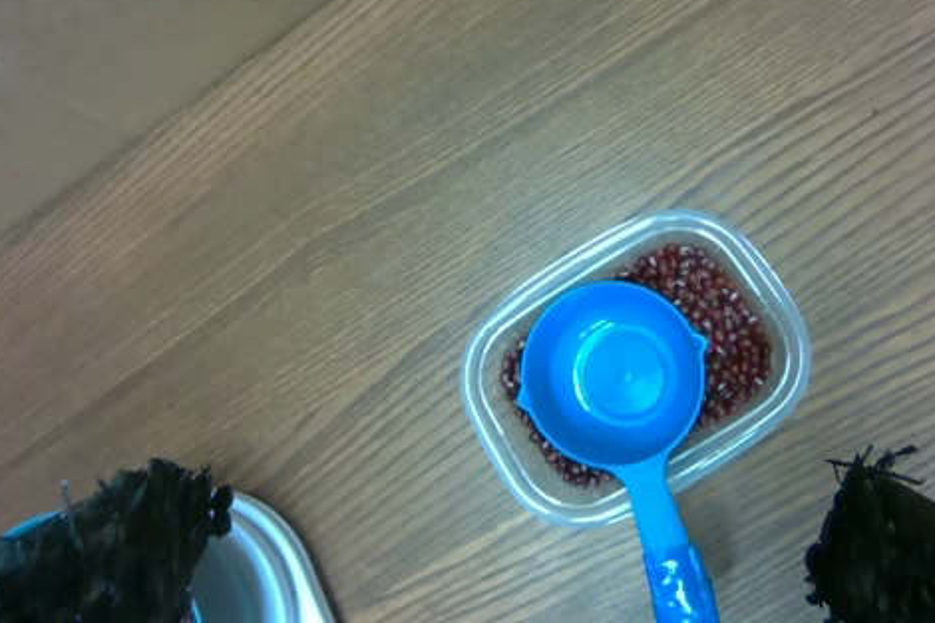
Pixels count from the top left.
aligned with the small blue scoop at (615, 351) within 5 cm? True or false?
False.

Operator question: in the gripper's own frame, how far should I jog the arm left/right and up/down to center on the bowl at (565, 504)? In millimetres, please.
19 mm to the right; 159 mm down.

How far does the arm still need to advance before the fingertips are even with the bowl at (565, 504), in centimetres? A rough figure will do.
16 cm.

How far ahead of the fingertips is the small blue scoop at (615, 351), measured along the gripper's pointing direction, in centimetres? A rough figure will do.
21 cm.

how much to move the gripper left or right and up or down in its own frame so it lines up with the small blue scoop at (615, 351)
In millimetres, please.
45 mm to the right; 106 mm down.

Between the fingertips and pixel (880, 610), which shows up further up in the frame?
The fingertips.

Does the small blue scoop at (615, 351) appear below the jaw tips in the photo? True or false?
False.

